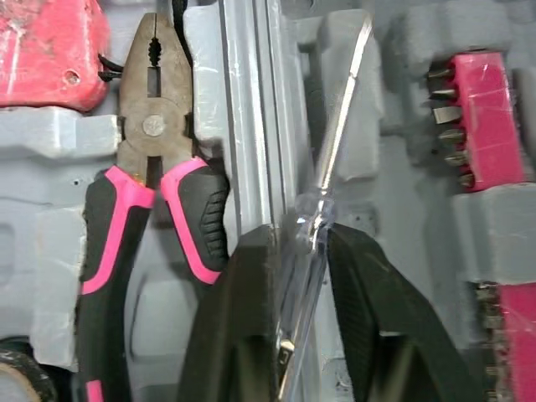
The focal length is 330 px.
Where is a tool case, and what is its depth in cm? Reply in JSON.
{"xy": [270, 59], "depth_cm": 11.3}
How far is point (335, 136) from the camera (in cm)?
10.7
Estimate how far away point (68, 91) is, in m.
0.115
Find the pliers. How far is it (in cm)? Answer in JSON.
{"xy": [155, 88], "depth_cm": 11.5}
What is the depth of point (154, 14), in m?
0.116
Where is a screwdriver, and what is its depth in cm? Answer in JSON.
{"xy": [304, 253], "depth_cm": 9.8}
